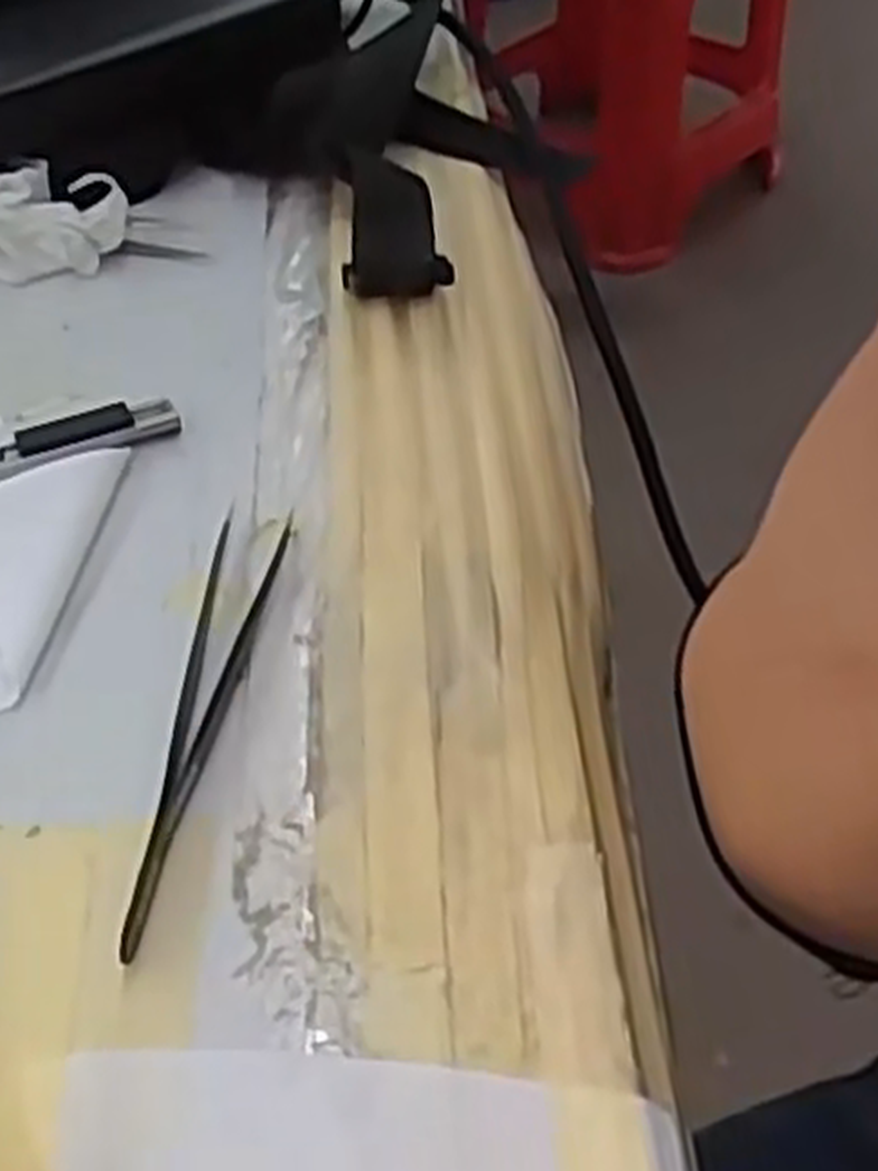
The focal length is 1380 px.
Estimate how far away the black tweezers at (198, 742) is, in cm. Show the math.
Edge pixels: (290, 519), (120, 959)
True span across the line of sight ≈ 10.4 cm
Apparent span = √((290 - 120)² + (959 - 519)²) = 472 px
Distance = focal length · true span / apparent span = 1380 · 10.4 / 472 = 30.4 cm
